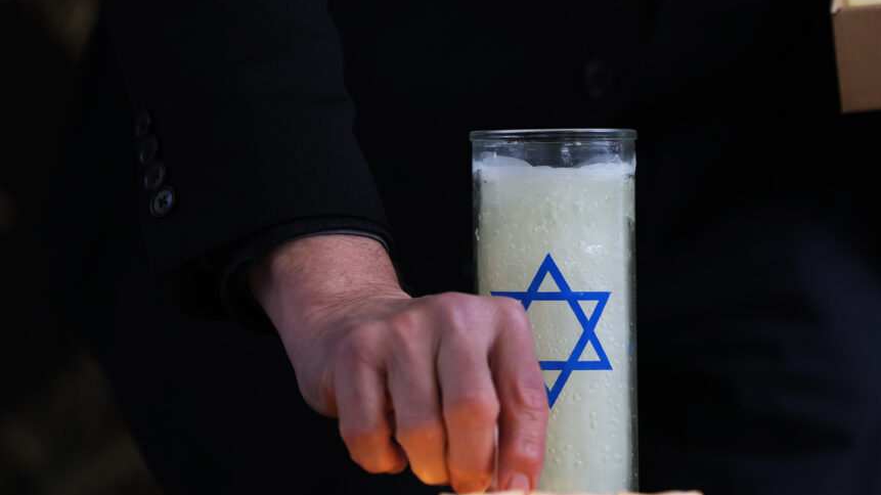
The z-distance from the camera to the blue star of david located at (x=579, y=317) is 114.7 cm.
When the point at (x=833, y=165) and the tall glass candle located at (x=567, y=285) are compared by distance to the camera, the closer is the tall glass candle located at (x=567, y=285).
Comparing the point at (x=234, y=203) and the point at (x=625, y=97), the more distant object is the point at (x=625, y=97).
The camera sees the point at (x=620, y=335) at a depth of 116.4 cm.
